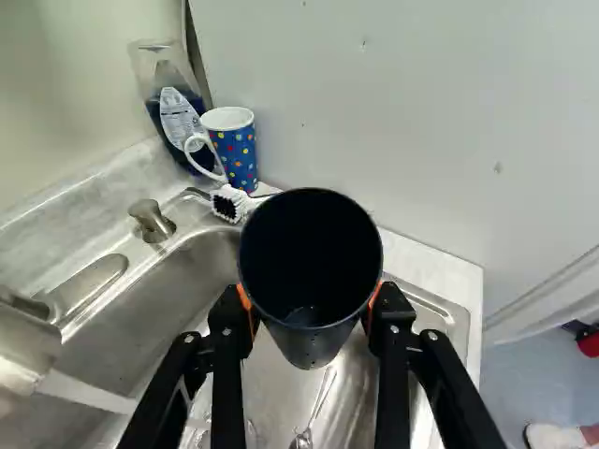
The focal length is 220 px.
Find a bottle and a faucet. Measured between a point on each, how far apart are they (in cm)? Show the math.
Bottle: at (167, 83), depth ≈ 35.2 cm
Faucet: at (156, 226), depth ≈ 36.6 cm
Gap in the image plane ≈ 22.9 cm
Depth gap = 36.6 − 35.2 = 1.4 cm
Distance = √(gap in the image plane² + depth gap²) = √(22.9² + 1.4²) = 22.9 cm
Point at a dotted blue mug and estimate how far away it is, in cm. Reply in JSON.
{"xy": [229, 131], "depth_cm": 35.3}
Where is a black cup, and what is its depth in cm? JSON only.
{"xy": [311, 250], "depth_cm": 18.3}
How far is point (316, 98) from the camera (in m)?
0.329
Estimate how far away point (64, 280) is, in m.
0.322
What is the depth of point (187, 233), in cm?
39.4
